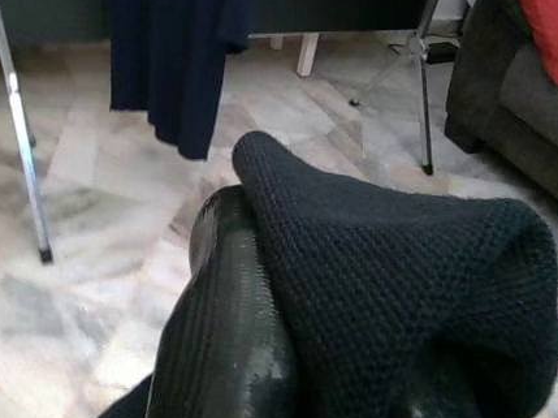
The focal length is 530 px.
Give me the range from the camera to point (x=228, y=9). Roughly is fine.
approximately 98 cm
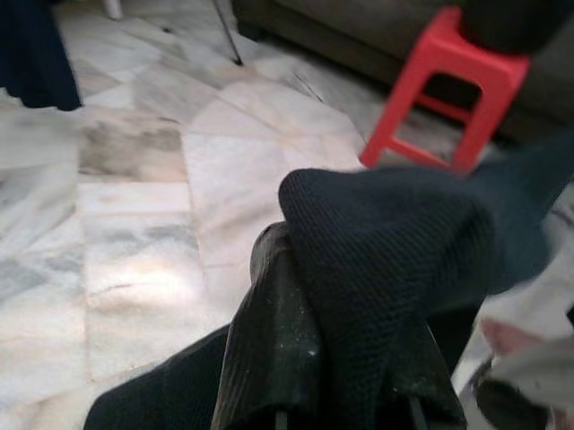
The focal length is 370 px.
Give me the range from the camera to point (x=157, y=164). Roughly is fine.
approximately 112 cm
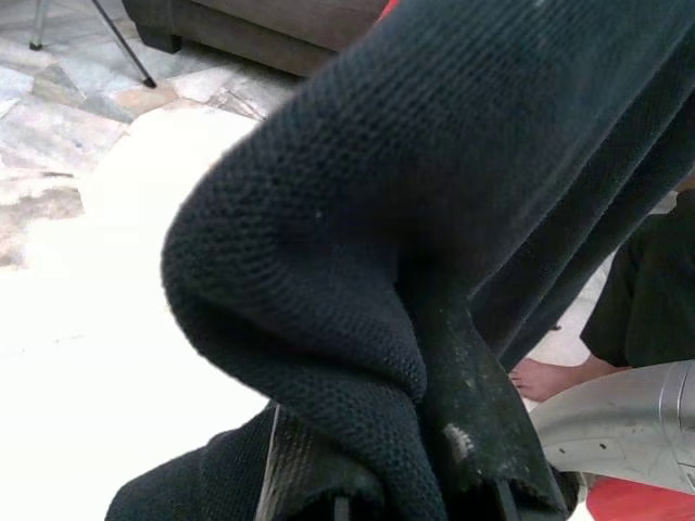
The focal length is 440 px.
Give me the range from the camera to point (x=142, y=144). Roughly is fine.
approximately 120 cm
